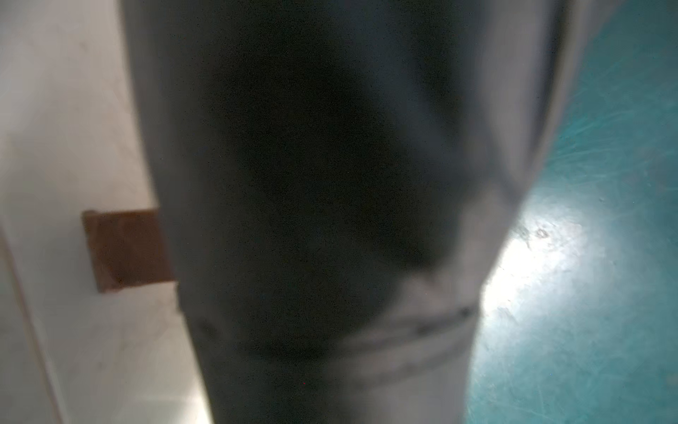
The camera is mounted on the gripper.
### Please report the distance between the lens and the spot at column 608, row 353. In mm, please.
The spot at column 608, row 353 sits about 175 millimetres away.

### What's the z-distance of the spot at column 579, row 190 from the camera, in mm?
I'd say 154 millimetres.

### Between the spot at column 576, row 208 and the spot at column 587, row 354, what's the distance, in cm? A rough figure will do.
It's about 11 centimetres.

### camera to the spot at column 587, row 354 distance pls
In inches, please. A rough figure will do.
It's about 7 inches away.

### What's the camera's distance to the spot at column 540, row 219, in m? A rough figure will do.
Approximately 0.16 metres.

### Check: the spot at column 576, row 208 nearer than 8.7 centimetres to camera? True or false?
false

